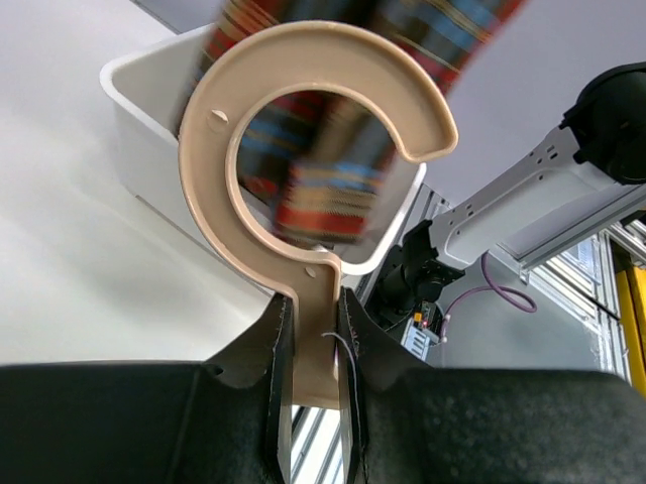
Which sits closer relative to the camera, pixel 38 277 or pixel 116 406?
pixel 116 406

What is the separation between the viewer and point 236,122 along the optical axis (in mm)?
108

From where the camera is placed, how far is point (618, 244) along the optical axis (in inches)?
45.27

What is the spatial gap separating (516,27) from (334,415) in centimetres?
61.0

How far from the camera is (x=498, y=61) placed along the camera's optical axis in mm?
622

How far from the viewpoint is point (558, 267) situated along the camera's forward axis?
0.89 meters

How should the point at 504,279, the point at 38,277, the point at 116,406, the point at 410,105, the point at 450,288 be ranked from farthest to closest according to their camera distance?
the point at 504,279, the point at 450,288, the point at 38,277, the point at 410,105, the point at 116,406

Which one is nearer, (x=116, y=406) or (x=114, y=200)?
(x=116, y=406)

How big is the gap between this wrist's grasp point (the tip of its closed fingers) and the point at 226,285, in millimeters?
382

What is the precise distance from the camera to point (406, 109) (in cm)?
10.2

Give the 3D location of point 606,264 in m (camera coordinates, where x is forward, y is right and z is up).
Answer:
(1.009, 0.730, -0.049)

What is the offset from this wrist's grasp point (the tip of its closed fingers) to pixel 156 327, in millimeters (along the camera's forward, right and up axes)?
(295, -188, -73)

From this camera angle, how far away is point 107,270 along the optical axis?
0.45m

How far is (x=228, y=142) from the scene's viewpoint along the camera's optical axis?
111mm

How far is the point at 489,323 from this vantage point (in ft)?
2.27

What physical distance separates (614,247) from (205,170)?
1370mm

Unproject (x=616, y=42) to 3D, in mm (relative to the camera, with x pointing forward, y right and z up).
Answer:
(549, 411, 286)

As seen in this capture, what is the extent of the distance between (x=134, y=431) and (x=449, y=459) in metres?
0.03

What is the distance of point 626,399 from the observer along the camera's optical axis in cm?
3.3

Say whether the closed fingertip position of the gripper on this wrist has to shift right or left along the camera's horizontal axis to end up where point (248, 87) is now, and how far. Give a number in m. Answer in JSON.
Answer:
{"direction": "left", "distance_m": 0.018}

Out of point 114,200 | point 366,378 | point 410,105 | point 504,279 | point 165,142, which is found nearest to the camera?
point 366,378

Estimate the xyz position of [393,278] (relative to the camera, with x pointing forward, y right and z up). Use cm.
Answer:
(57.5, 10.0, -4.8)

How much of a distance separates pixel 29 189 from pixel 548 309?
893 millimetres

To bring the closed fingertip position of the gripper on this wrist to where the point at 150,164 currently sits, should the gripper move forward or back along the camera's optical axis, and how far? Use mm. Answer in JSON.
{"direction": "forward", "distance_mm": 282}

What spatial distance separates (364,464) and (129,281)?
45.0 cm

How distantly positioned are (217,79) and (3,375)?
8.9 centimetres

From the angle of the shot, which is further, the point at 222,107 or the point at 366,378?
the point at 222,107
